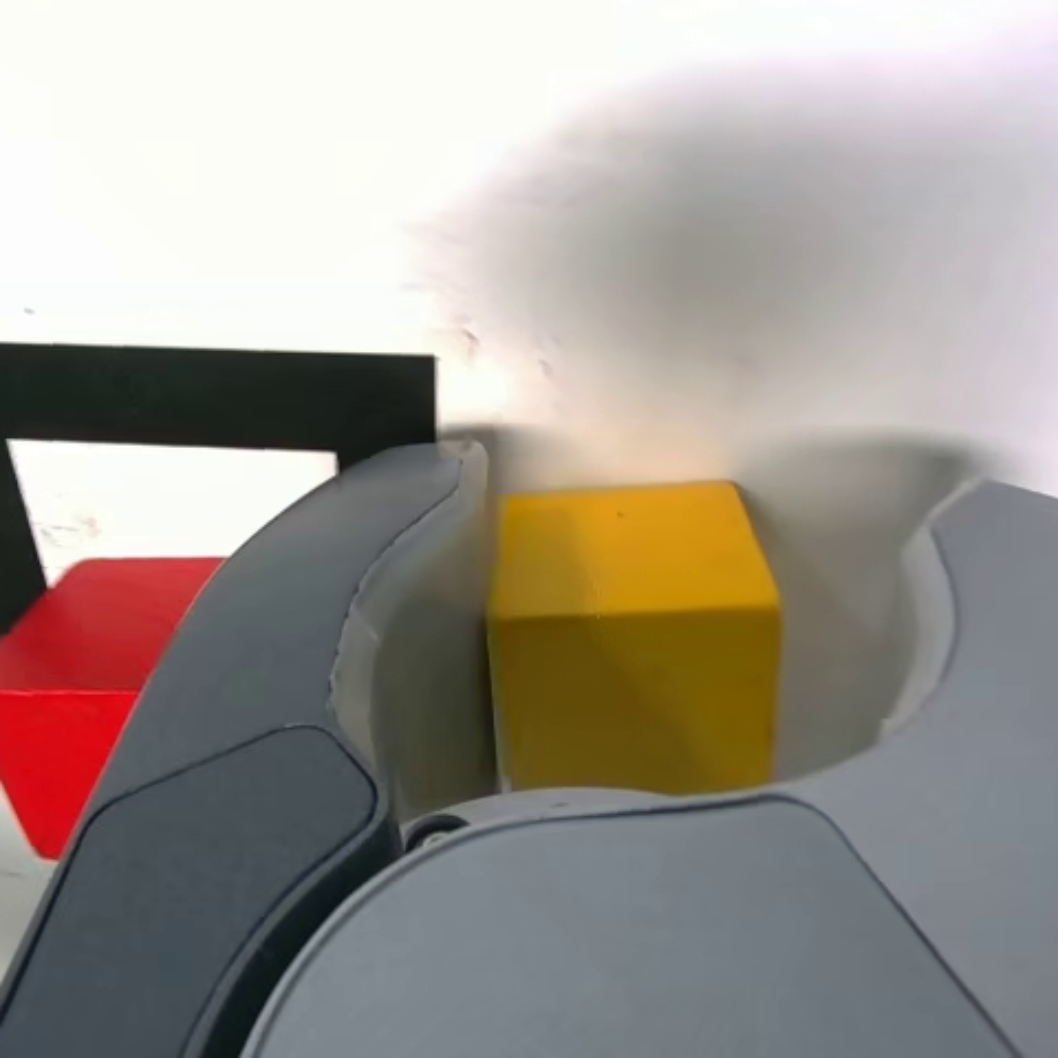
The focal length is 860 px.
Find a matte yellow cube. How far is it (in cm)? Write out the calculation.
Position in the image: (635, 600)
Edges: (490, 638), (779, 638)
Size in the image = 779 - 490 = 289 px
True size ≈ 4.0 cm
Depth = focal length · true size / size in the image = 860 · 4.0 / 289 = 11.9 cm
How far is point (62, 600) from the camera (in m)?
0.16
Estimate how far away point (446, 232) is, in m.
0.13
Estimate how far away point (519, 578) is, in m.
0.13
